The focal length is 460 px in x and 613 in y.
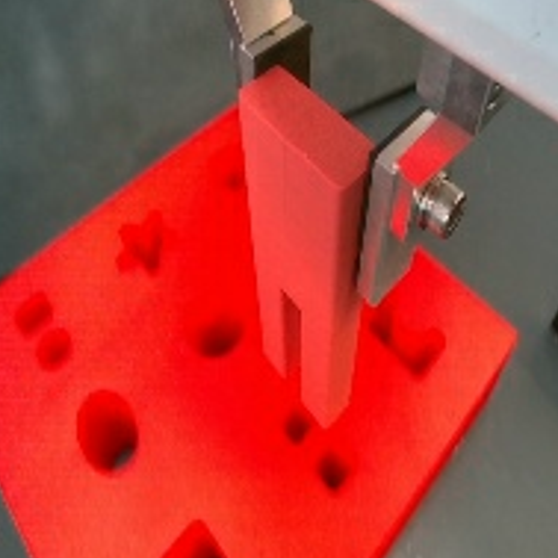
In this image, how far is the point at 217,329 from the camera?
0.923 ft

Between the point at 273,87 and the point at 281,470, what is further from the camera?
the point at 281,470

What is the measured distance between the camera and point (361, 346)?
0.244 meters

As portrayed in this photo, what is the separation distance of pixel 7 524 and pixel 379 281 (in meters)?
0.246

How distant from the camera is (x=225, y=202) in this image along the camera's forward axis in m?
0.302

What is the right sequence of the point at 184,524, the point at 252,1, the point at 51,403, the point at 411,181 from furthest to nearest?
the point at 51,403 > the point at 184,524 > the point at 252,1 > the point at 411,181

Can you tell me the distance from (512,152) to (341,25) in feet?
0.547

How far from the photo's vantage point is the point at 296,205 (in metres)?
0.125

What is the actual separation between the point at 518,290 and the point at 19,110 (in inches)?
14.34

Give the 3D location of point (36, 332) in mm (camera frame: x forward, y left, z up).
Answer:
(259, 134, -22)

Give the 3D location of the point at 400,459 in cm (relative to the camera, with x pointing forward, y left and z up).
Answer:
(21.3, -5.7, -6.4)

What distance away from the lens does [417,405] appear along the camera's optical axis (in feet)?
0.740

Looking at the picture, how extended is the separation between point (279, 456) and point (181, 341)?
0.241ft

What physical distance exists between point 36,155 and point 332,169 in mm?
298

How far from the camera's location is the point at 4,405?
23.8 cm

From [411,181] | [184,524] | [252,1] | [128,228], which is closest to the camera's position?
[411,181]

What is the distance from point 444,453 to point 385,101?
0.922 feet

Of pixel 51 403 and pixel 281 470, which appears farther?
pixel 51 403

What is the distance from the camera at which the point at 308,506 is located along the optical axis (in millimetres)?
205

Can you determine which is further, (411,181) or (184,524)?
(184,524)

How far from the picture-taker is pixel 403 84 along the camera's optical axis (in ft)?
1.388

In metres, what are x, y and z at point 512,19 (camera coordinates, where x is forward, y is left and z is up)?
(0.067, -0.034, 0.028)

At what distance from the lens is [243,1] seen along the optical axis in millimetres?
126
